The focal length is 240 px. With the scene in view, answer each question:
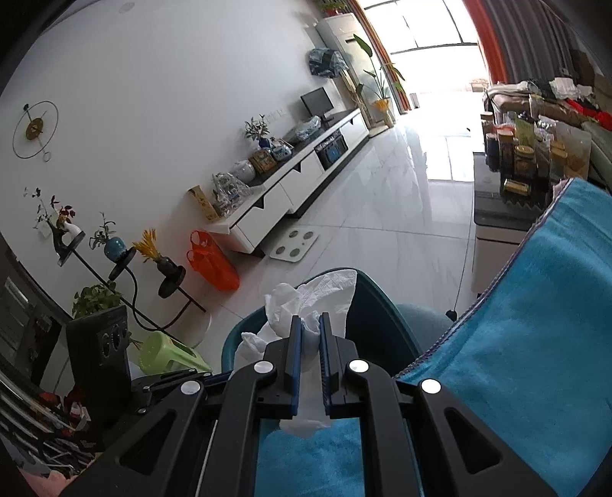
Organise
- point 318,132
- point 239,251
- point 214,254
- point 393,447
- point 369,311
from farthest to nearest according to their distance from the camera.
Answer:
1. point 318,132
2. point 239,251
3. point 214,254
4. point 369,311
5. point 393,447

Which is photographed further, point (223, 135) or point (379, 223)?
point (223, 135)

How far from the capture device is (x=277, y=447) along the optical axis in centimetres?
11.8

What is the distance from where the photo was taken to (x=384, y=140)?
7.388ft

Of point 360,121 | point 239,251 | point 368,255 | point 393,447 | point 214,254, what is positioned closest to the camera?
point 393,447

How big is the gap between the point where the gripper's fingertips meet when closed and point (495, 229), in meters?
0.68

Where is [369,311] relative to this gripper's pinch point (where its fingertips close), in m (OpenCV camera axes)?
(0.069, 0.017, 0.130)

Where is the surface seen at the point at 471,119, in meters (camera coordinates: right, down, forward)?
(1.888, -1.684, 1.835)

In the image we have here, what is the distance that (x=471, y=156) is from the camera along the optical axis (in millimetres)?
1438

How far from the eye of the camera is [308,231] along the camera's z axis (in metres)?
1.62

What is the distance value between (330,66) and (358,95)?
20.05 inches

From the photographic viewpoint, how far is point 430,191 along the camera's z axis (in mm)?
1365

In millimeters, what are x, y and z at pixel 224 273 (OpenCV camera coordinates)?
(-552, 58, 1483)

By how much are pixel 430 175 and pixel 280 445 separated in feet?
6.00

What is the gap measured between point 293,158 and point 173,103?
1.05 m

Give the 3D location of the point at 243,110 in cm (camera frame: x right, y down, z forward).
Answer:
(-54.5, -129.1, 160.9)

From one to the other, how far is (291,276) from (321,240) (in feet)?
1.01

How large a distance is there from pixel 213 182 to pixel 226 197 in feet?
0.63

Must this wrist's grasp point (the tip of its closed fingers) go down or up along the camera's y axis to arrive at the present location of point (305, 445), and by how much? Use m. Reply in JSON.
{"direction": "down", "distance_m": 0.075}

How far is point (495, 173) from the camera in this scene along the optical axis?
25.51 inches

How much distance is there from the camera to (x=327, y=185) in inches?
78.19

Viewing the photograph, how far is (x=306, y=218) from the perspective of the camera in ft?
5.78

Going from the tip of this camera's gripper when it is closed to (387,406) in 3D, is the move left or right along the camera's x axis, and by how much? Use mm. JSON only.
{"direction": "right", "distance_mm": 23}

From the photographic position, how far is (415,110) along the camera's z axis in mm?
2636

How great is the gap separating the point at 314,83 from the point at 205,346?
280.6 cm

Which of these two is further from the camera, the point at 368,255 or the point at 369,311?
the point at 368,255

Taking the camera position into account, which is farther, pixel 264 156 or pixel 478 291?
pixel 264 156
